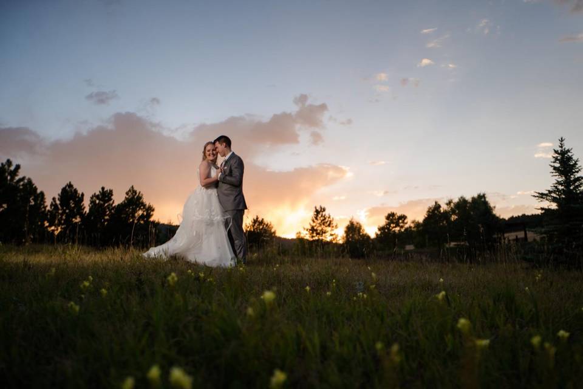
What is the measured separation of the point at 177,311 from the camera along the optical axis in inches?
122

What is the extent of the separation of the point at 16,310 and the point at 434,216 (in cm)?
6831

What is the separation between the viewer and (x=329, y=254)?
16391 mm

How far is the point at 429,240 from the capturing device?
59812 mm

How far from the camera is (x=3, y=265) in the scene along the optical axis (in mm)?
6773

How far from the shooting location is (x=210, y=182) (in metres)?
9.09

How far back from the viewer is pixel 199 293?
435 centimetres

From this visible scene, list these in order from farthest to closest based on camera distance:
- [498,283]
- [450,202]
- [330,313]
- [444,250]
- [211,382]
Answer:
[450,202] > [444,250] > [498,283] > [330,313] > [211,382]

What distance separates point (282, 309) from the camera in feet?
12.3

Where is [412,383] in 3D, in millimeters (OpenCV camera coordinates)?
(814, 1277, 2477)

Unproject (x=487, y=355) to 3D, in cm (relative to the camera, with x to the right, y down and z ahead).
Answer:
(149, 122, 278)

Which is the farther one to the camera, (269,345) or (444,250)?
(444,250)

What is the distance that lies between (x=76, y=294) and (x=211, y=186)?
5.24 m

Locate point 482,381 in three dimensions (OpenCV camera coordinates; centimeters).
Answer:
(126, 124, 243)

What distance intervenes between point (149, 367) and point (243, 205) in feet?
23.0

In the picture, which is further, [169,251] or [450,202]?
[450,202]

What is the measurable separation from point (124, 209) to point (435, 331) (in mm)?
15136

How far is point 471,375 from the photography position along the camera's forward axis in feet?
6.72

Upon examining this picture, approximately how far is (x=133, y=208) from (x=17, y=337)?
46.3ft

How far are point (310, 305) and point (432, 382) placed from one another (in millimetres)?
1471

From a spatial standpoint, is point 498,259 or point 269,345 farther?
point 498,259

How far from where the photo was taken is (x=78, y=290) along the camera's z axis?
4.55 meters

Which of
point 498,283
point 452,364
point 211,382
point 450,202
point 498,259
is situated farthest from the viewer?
point 450,202
